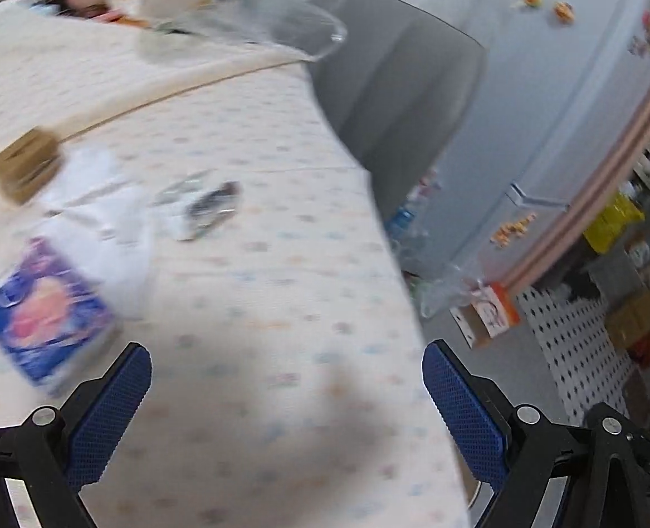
**Question:** What is the depth value of the blue packet at (43, 311)?
a. 2 inches b. 9 inches c. 5 inches
**Answer:** c. 5 inches

**Question:** What's the camera's distance to the spot at pixel (66, 33)?
a. 5 inches b. 23 inches c. 11 inches
**Answer:** c. 11 inches

**Question:** Quick one: depth of the spot at pixel (87, 257)?
a. 3 inches b. 6 inches c. 28 inches d. 13 inches
**Answer:** b. 6 inches

**Question:** Say the depth of the spot at pixel (260, 204).
a. 4 inches b. 9 inches c. 6 inches
**Answer:** b. 9 inches

**Question:** What depth would a depth sensor at the camera report for the spot at pixel (267, 142)?
a. 3 inches b. 6 inches c. 11 inches d. 1 inch
**Answer:** c. 11 inches

